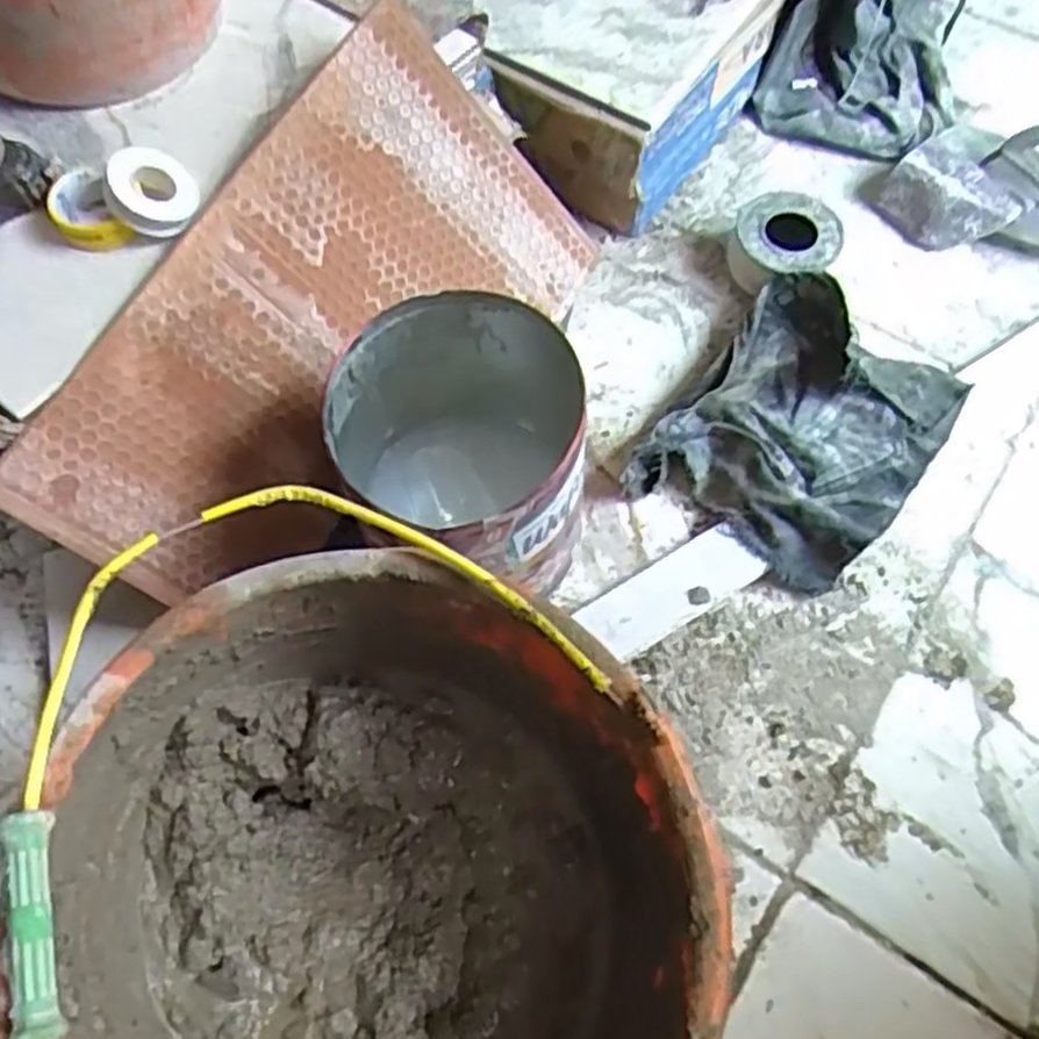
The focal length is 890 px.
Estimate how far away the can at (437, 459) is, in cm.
54.9
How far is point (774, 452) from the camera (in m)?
0.614
